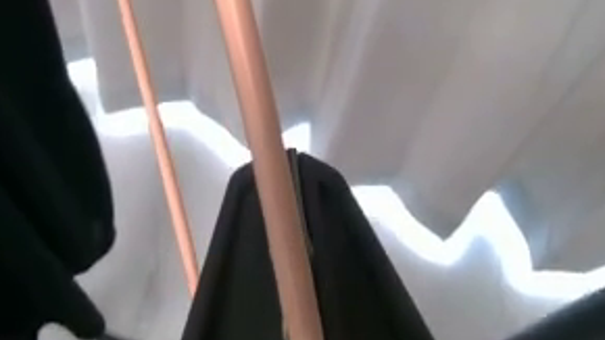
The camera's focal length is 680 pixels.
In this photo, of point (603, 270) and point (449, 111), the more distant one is point (603, 270).
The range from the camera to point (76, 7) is 104.1 centimeters.
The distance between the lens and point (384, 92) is 96.1 centimeters.
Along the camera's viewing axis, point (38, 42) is 49.7 centimeters out.
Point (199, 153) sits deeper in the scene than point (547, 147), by 24.5 centimeters.
